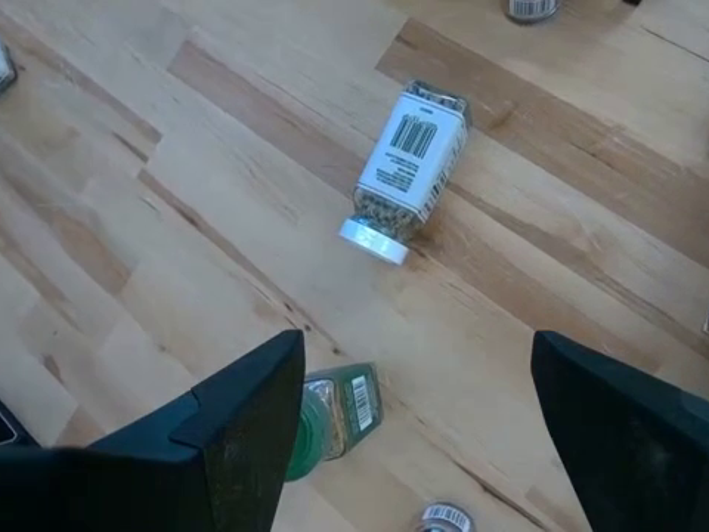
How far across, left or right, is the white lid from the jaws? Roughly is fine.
left by 1 centimeter
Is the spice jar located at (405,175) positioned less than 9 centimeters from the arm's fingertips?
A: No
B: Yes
A: No
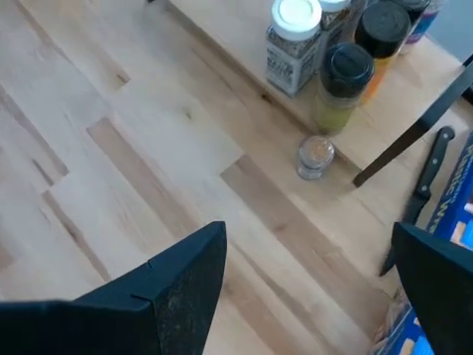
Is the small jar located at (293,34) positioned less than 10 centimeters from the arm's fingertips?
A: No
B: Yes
A: No
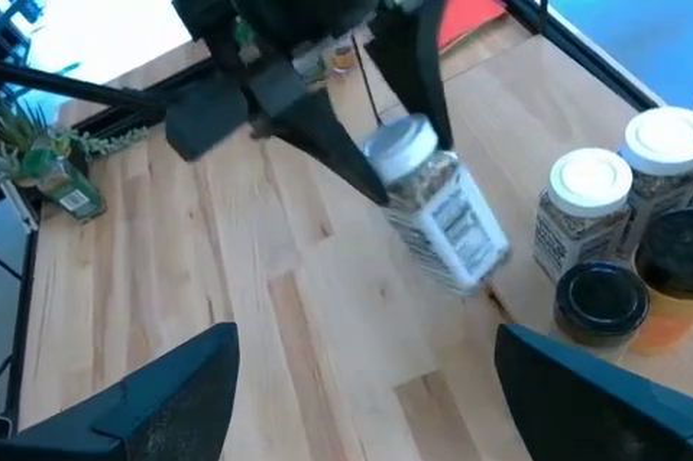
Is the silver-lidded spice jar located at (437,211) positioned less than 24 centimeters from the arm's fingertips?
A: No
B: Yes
B: Yes
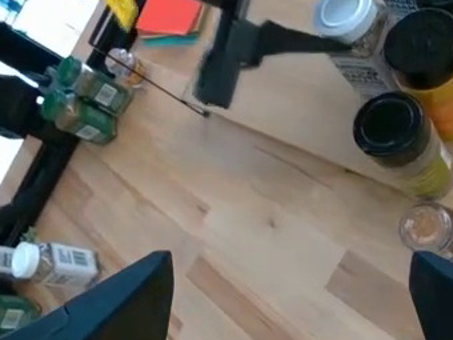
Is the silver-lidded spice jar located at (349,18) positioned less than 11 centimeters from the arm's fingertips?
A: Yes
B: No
B: No
